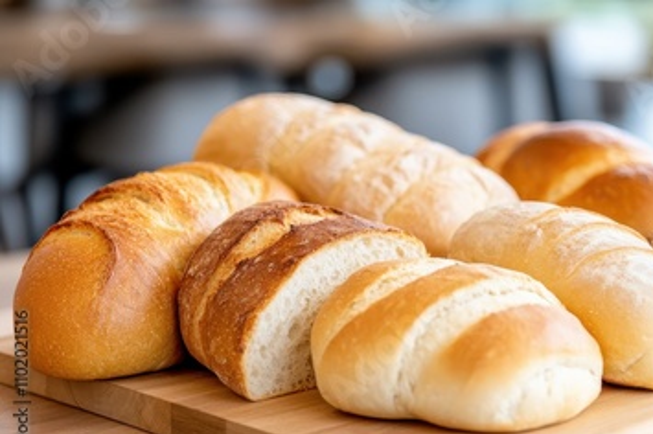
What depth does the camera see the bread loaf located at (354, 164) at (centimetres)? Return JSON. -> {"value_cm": 124.2}
